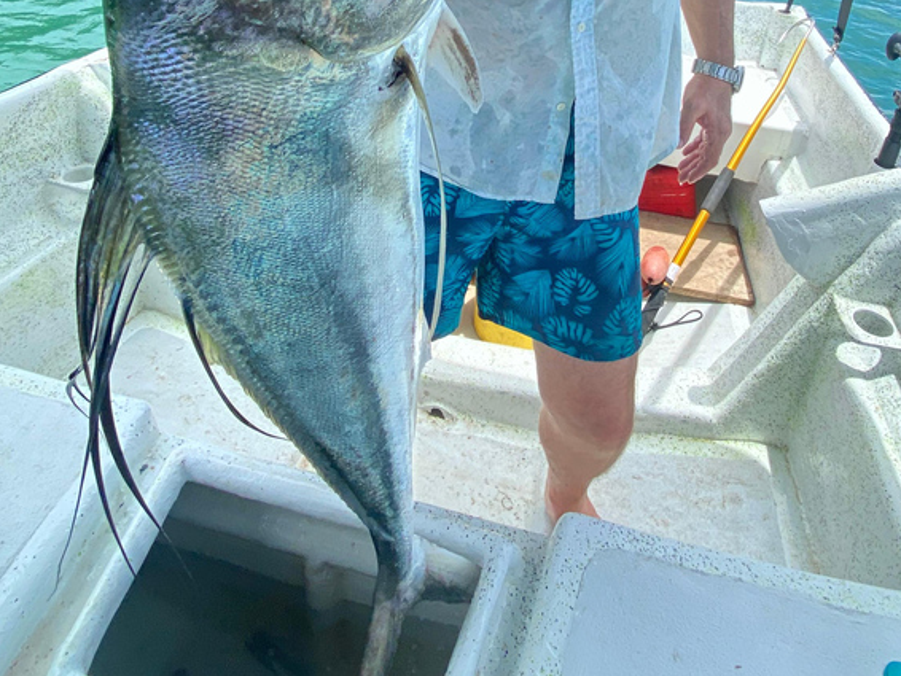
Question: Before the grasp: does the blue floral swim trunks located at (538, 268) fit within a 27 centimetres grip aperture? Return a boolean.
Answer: false

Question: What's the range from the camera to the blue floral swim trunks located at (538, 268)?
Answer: 146.7 centimetres

